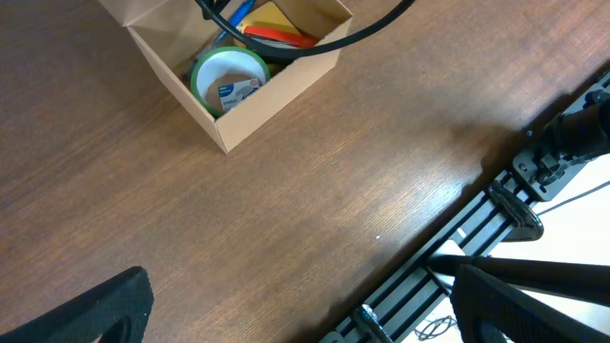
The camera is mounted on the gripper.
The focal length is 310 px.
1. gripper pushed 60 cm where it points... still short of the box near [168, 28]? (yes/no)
no
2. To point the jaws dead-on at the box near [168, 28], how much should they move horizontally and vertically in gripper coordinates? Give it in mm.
151 mm left, 66 mm up
